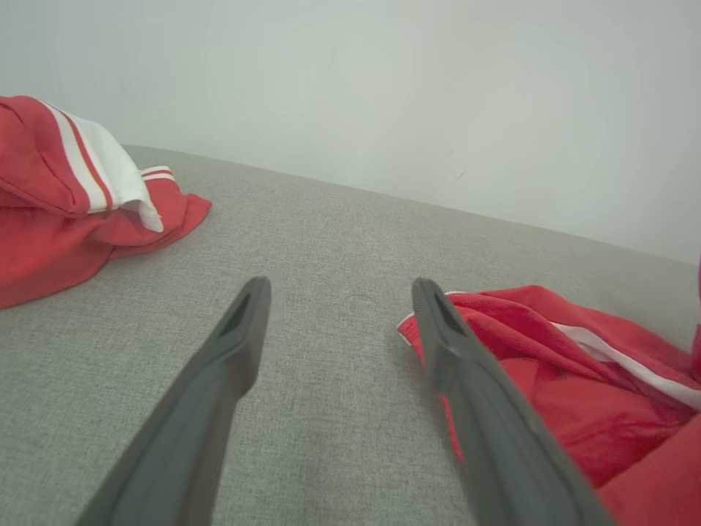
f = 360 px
Q: How much distance separates the camera from the garment located at (591, 394) (cm)?
A: Roughly 21.9 cm
Q: Let me know the depth of the point at (575, 493). Give it in cm.
A: Roughly 5.3 cm
Q: What's the depth of the point at (564, 113) in this frame (cm)?
A: Roughly 59.2 cm
Q: Looking at this photo, is the point at (685, 255) or the point at (262, 181) farther from where the picture was taken?
A: The point at (685, 255)
Q: 9.6 cm — is the point at (217, 397) closer than that to the camera? Return a boolean.
A: True
Q: What's the depth to the point at (434, 293) (cm)?
A: Roughly 9.9 cm
Q: Based on this photo, what's the distance between the point at (564, 113) and the point at (575, 493) (cm)?
A: Roughly 68.4 cm
